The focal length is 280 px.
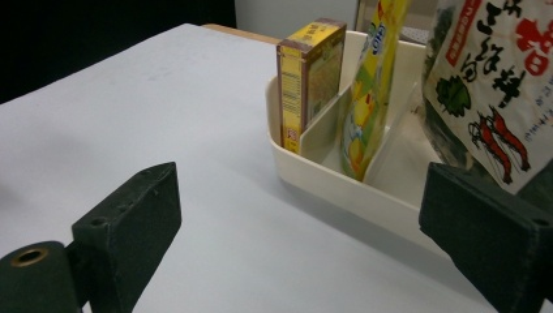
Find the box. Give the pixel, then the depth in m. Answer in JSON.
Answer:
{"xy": [311, 81], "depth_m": 0.196}

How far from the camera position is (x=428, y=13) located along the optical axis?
1184 mm

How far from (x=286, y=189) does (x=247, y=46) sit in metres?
0.31

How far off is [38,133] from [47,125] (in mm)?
15

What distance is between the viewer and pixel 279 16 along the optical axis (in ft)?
4.90

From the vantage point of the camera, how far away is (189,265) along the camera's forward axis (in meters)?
0.21

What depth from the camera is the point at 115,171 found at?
28.1 centimetres

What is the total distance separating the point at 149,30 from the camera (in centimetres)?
138.2

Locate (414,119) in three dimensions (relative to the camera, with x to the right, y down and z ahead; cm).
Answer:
(14.1, -3.8, 28.7)

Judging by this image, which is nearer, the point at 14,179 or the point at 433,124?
the point at 433,124

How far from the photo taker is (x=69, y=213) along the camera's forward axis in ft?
0.81

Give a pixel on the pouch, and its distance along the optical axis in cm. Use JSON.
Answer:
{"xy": [368, 91], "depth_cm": 19.2}

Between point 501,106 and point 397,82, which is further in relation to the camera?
point 397,82

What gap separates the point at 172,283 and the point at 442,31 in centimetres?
25.9

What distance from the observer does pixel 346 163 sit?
9.37 inches

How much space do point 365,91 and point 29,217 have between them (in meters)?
0.30

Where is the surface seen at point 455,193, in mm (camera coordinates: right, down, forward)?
(52, 11, 81)

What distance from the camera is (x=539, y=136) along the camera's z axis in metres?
0.14

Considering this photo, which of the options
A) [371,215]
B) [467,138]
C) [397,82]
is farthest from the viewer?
[397,82]

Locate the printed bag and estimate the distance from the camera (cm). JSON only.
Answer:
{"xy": [500, 85], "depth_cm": 15.1}
